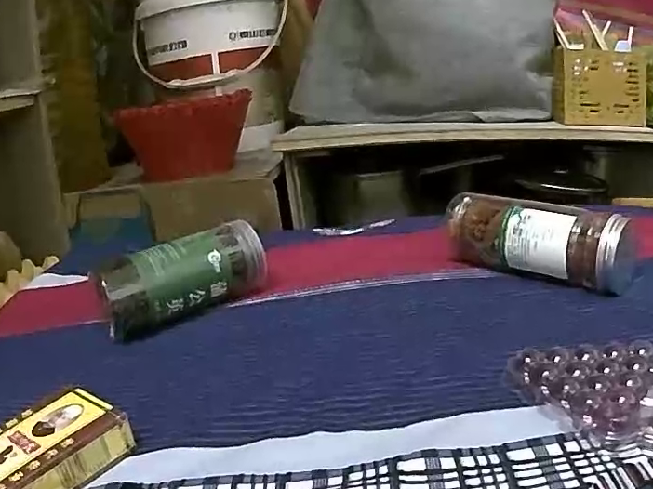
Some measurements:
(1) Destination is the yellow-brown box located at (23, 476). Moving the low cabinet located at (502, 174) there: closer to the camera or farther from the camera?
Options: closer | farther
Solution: closer
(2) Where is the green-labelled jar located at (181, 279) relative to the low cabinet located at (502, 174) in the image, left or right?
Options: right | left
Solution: left
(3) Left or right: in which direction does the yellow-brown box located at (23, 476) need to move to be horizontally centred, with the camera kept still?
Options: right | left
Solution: right
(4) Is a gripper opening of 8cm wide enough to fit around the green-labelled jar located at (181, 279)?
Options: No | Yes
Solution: Yes
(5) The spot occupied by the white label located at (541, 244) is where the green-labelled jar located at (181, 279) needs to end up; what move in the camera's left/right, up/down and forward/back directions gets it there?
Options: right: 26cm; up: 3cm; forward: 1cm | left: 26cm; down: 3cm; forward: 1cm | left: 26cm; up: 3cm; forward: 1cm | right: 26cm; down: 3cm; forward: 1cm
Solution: right: 26cm; up: 3cm; forward: 1cm
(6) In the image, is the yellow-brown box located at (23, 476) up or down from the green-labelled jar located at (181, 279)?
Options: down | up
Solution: down
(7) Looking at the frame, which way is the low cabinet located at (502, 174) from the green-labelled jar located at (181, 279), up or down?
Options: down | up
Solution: up
